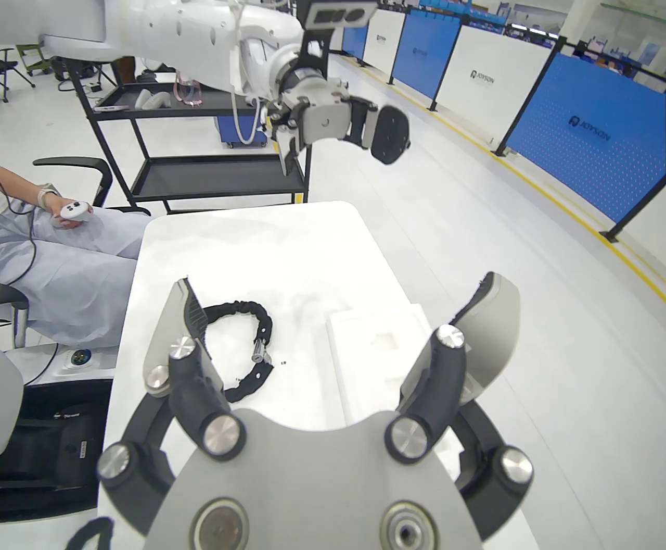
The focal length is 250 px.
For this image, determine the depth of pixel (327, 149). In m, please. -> 2.429 m
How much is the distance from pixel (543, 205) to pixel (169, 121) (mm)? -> 3782 mm
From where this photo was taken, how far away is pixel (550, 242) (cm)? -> 180.3 cm
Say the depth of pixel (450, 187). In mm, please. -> 2201 mm
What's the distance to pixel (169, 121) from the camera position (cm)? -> 253.3 cm
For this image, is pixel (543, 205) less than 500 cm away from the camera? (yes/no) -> Yes
